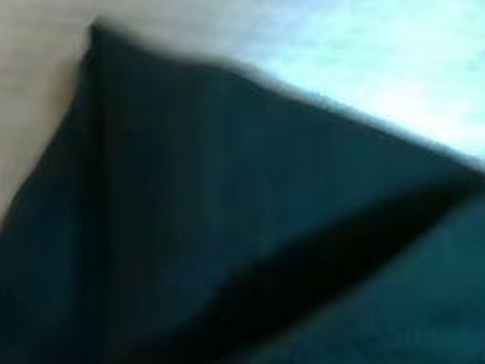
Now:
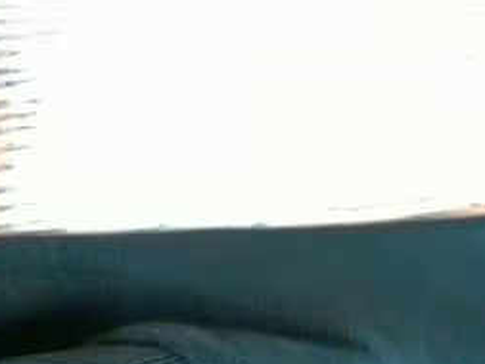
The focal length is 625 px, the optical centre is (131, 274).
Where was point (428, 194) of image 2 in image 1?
out of view
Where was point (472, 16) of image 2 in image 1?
out of view
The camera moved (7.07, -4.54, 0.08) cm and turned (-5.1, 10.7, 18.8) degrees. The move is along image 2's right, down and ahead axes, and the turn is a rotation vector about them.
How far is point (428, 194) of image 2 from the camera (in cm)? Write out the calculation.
Same point in image 1: out of view, so can't triangulate
Depth ≈ 19.0 cm
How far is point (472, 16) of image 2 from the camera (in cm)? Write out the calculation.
Same point in image 1: out of view, so can't triangulate
Depth ≈ 18.1 cm
